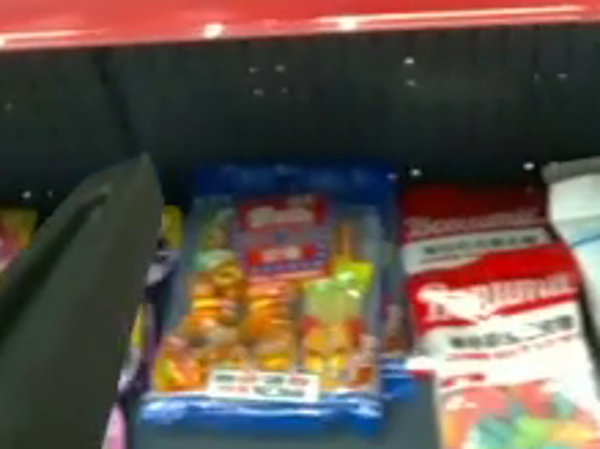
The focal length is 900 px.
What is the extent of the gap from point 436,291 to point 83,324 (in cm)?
55.5

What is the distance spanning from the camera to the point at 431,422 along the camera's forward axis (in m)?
0.607

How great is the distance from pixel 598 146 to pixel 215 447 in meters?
0.396

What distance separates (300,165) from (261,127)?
0.044 meters

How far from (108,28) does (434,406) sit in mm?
395

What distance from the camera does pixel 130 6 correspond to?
30.0 cm

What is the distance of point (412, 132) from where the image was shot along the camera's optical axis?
29.00 inches

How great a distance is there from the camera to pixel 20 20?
30.6cm

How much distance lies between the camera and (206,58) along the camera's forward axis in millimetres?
698

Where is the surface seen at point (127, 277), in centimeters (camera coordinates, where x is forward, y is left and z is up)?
(11.6, 2.1, -0.7)

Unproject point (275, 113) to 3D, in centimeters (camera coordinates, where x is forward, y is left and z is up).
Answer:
(73.1, 1.6, 8.8)

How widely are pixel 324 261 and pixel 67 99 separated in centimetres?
24.0

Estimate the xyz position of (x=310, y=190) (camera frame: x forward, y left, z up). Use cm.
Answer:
(72.9, -1.2, 2.6)

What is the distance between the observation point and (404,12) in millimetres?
288

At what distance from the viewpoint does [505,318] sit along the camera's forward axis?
61.4 centimetres

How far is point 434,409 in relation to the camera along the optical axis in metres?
0.614

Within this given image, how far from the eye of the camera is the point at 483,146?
745mm
